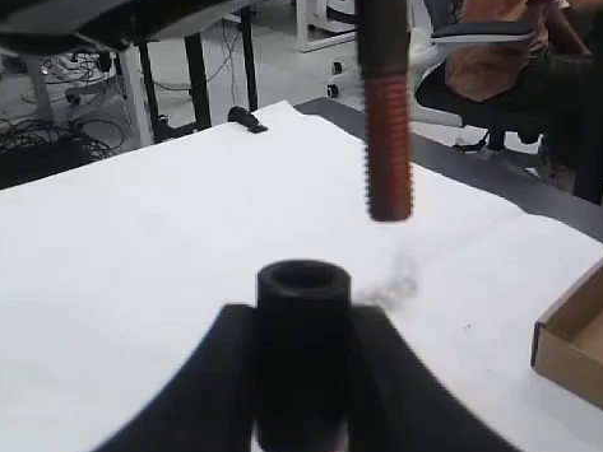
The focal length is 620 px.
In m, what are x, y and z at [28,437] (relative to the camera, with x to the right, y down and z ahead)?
(-0.174, 0.135, 0.415)

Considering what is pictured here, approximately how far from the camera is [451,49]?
1616mm

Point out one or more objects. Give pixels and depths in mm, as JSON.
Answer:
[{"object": "black sleeve", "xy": [304, 359], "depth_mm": 108}, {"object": "cardboard box", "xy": [590, 329], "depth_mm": 475}]

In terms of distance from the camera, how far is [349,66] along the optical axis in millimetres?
3336

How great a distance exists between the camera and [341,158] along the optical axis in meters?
0.748

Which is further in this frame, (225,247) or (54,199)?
(54,199)

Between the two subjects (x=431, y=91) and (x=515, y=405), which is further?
(x=431, y=91)

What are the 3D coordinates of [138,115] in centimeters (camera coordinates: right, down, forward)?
(-51.9, -35.3, 197.0)

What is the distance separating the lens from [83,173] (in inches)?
29.26

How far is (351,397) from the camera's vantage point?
111 mm

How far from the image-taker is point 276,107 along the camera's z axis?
2.971 feet

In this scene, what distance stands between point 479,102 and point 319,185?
1.186 m

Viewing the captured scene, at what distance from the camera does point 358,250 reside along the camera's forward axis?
0.577m

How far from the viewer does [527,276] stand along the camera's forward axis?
20.97 inches

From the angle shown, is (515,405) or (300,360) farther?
(515,405)

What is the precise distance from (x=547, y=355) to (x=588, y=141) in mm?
1187

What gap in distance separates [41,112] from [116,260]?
99.48 inches

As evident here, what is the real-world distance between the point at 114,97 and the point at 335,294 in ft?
10.155
